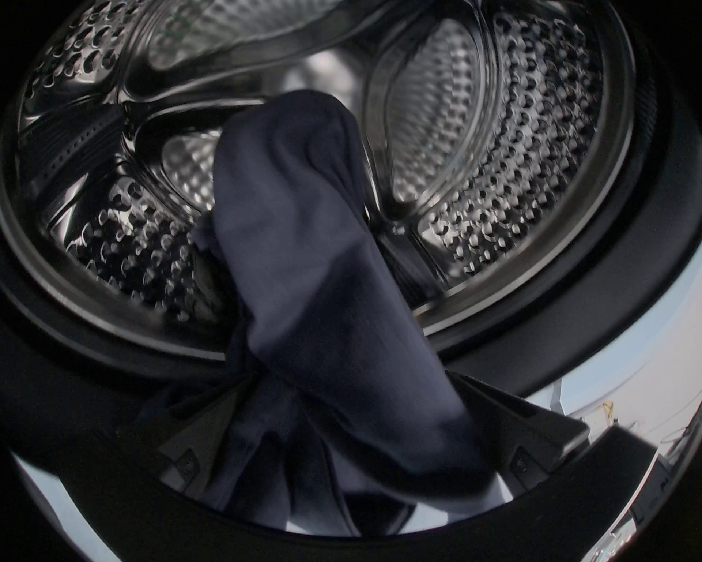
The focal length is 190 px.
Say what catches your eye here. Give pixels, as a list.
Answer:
- garment [329,307]
- perforated drum [512,146]

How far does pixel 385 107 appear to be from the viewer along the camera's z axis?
0.16 metres

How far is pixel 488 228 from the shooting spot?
210mm

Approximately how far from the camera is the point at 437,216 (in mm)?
285

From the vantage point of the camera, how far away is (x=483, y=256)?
0.703ft

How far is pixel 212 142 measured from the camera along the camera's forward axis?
0.516 feet

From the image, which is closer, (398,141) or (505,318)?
(505,318)

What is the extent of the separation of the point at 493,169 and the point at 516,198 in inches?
2.31

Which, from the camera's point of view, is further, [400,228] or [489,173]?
[400,228]

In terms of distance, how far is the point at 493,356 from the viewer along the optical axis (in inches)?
4.30

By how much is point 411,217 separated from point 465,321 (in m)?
0.23

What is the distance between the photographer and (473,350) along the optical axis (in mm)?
119

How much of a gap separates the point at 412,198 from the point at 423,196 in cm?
1.9

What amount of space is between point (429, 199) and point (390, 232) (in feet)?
0.29

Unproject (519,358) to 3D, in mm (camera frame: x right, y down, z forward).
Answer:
(115, 53, 97)

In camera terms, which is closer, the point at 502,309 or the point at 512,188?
the point at 502,309

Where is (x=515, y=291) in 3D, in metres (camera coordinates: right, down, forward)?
(0.122, 0.008, 0.113)

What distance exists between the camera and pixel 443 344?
12.7 cm
